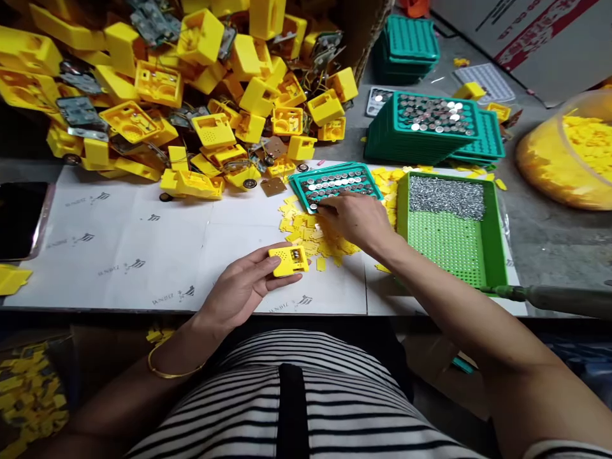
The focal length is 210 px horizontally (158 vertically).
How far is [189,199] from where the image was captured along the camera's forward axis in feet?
1.064

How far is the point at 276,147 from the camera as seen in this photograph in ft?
1.037

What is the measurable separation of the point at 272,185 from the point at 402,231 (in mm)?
233

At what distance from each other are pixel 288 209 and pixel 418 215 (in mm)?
211

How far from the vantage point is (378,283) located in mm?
327

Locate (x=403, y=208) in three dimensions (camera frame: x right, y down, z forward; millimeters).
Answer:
(155, -44, 347)

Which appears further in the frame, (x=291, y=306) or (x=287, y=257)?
(x=291, y=306)

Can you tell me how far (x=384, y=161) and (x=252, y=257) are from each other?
327mm

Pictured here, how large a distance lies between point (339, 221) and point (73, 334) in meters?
0.703

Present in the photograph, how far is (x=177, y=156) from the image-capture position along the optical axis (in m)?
0.276

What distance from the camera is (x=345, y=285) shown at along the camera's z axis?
0.318 meters

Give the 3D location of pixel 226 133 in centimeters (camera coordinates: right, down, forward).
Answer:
(-10.3, -16.3, 25.8)

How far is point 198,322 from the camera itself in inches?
7.80

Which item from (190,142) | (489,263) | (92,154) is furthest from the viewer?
(489,263)

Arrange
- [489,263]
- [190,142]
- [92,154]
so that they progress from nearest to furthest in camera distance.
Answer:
[92,154] → [190,142] → [489,263]

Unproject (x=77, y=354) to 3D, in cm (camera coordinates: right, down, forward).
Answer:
(-53.8, 38.8, 43.7)

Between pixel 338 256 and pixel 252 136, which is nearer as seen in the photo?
pixel 252 136

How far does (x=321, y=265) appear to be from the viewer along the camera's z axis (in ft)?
1.048

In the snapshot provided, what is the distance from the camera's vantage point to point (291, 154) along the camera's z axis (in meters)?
0.328

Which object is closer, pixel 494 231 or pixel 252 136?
pixel 252 136

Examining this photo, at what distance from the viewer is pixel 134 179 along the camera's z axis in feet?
1.052

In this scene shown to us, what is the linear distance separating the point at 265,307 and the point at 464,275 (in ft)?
1.019

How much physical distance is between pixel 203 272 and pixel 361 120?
46.6 centimetres
